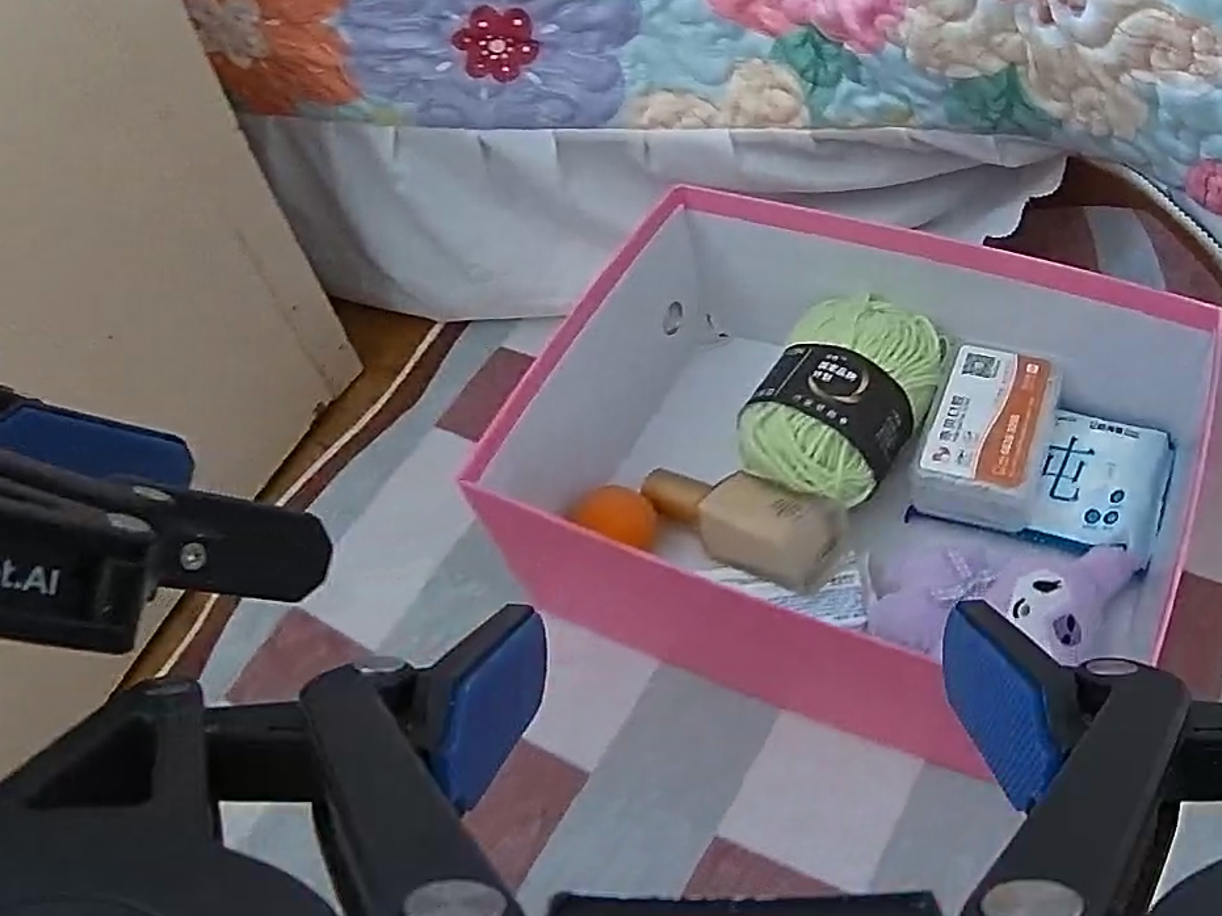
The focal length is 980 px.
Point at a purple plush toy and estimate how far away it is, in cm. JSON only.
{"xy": [1049, 592], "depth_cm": 39.4}
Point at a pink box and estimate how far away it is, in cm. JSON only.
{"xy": [639, 385], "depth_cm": 50.7}
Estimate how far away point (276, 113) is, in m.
0.524
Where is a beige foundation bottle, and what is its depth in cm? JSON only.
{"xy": [756, 526], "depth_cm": 42.3}
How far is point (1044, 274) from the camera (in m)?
0.423
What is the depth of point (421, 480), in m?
0.521
